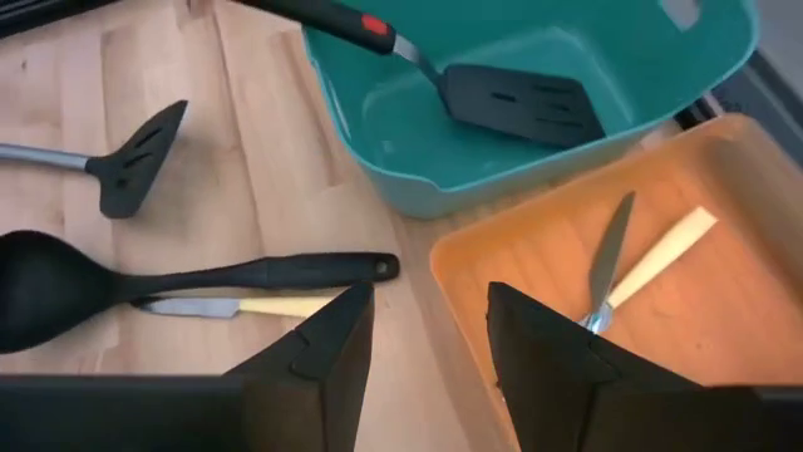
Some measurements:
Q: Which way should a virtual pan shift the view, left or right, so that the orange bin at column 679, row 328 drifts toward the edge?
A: Left
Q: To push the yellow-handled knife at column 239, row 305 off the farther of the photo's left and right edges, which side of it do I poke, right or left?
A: Left
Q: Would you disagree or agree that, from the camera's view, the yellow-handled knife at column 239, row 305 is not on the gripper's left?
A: Disagree
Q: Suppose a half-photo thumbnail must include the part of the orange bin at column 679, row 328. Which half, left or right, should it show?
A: Right
